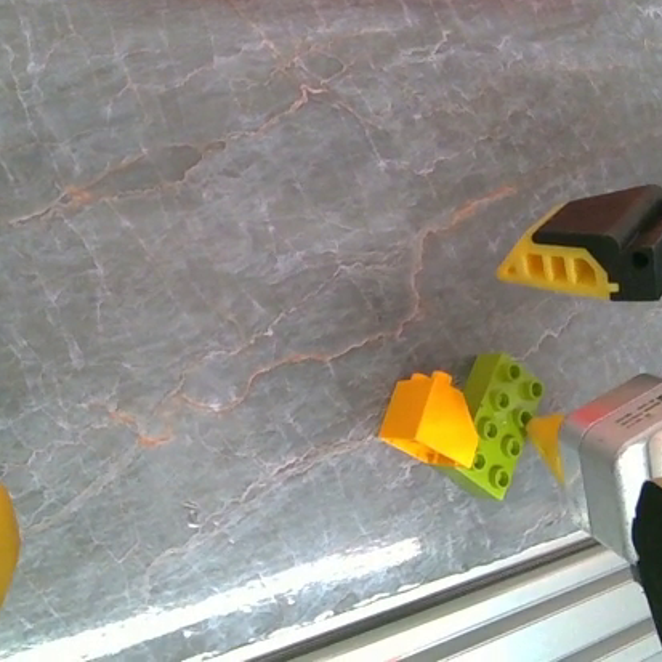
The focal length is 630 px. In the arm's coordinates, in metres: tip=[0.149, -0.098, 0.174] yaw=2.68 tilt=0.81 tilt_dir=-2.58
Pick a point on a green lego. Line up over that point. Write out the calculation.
Green lego: at (504, 393)
Spot straight below the gripper: (115, 456)
Error right in the picture ≈ 0.174 m
Error up in the picture ≈ 0.023 m
Picture right, in the arm's axes = (cos(yaw), sin(yaw)) = (cos(2.68), sin(2.68)) = (-0.895, 0.445)
Picture up, in the arm's axes = (-sin(yaw), cos(yaw)) = (-0.445, -0.895)
Move = error right × picture right + error up × picture up = 0.174 × (-0.895, 0.445) + 0.023 × (-0.445, -0.895) = (-0.166, 0.057) m
Goal = tip + move = (0.149, -0.098) + (-0.166, 0.057) = (-0.017, -0.041) m
Distance to move = √((-0.166)² + 0.057²) = 0.176 m
Lined up to begin with (within 0.02 m)? 0.176 ≥ 0.02, so no
